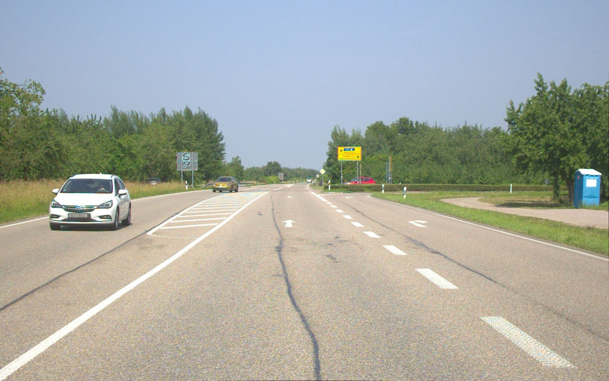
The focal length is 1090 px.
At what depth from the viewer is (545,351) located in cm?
940

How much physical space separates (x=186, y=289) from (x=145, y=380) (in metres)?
6.30

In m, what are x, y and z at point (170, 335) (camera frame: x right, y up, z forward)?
(-1.24, -1.38, 10.16)

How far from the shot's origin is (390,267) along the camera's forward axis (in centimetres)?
1762

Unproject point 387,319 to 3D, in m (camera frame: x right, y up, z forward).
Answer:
(0.89, -1.38, 11.39)

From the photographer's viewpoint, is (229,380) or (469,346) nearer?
(229,380)

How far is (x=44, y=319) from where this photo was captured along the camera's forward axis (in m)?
11.1

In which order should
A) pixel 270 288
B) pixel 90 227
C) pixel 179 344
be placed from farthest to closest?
pixel 90 227
pixel 270 288
pixel 179 344

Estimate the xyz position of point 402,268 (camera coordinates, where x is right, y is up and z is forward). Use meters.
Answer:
(1.61, -1.32, 17.57)

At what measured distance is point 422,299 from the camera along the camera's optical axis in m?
13.2

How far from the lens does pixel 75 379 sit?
7.96m

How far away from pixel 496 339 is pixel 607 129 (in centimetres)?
5703

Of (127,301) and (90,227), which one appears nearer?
(127,301)

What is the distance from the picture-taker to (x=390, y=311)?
12.0 m

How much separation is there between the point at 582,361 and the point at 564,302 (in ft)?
13.5

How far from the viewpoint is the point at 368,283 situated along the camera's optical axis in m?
15.1

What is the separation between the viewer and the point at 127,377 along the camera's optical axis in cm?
800

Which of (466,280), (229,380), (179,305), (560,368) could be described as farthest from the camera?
(466,280)

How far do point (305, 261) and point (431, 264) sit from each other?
2233 mm

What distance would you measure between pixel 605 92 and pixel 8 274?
53330 mm

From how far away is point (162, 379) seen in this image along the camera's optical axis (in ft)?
26.3

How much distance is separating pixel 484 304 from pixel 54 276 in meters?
6.60

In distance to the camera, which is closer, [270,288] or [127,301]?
[127,301]
